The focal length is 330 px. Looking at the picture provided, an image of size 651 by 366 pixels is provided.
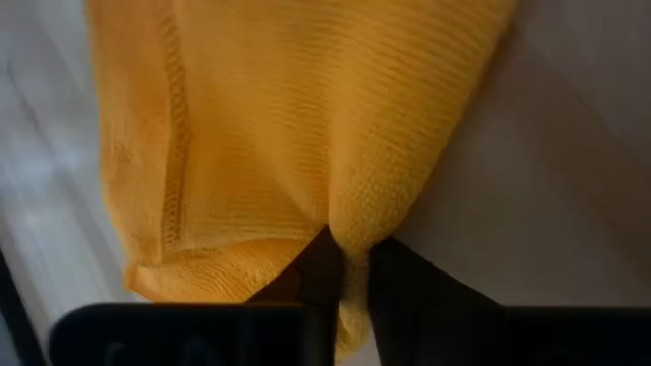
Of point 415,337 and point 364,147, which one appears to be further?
point 364,147

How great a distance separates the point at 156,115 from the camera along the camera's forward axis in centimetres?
13.8

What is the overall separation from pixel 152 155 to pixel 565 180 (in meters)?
0.15

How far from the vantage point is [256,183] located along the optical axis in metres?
0.12

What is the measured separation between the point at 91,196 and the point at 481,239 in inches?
8.66

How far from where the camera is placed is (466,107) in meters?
0.08

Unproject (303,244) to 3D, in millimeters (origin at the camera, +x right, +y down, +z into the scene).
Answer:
(-8, 20, 115)

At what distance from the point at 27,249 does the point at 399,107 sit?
354mm

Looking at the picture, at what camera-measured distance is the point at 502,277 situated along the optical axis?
85 mm

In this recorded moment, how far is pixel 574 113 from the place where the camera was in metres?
0.07

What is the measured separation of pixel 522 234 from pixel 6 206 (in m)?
0.40

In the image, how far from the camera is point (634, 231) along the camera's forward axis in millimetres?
69

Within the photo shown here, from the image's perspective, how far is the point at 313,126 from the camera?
0.10 meters

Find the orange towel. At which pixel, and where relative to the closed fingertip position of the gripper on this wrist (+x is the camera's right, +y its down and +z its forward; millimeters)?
[355, 220], offset (-2, -9, -14)

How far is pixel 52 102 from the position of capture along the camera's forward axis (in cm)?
20.7

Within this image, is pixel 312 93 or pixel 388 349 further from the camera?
pixel 312 93

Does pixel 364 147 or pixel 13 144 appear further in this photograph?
pixel 13 144

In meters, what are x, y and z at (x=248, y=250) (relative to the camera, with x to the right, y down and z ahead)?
(-0.031, 0.025, 0.128)
